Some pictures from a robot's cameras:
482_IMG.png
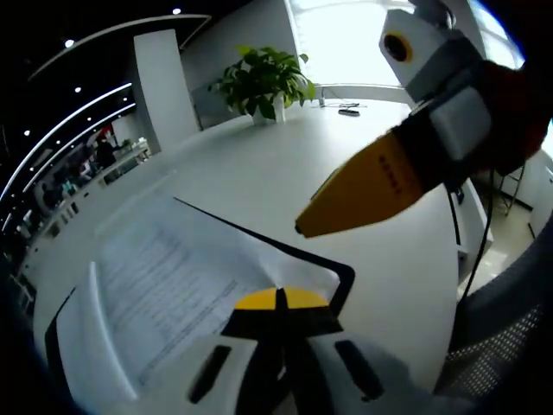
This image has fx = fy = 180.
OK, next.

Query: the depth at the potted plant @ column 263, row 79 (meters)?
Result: 0.486 meters
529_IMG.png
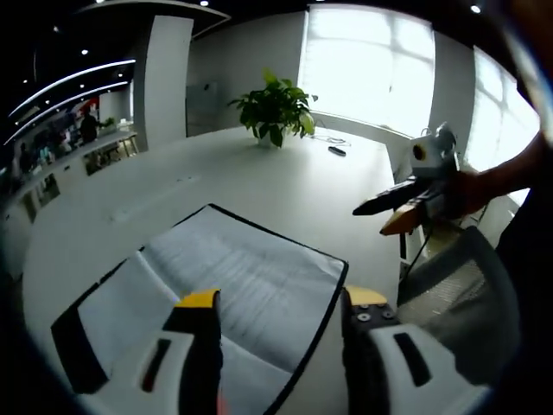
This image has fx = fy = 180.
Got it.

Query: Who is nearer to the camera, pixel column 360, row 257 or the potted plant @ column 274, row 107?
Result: Pixel column 360, row 257
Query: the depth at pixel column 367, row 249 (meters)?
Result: 0.310 meters
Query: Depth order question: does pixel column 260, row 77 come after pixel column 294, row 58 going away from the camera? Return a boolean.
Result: True
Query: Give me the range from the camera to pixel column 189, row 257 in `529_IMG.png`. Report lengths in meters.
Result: 0.251 meters
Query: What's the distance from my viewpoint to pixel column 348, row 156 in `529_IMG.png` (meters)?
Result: 0.849 meters
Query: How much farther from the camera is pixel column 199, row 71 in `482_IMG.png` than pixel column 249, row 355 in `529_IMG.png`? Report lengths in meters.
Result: 2.403 meters
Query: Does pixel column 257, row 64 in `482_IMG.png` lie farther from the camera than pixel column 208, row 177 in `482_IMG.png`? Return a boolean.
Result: True
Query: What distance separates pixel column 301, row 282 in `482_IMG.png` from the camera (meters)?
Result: 0.123 meters
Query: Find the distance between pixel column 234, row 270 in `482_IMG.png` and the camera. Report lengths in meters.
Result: 0.140 meters
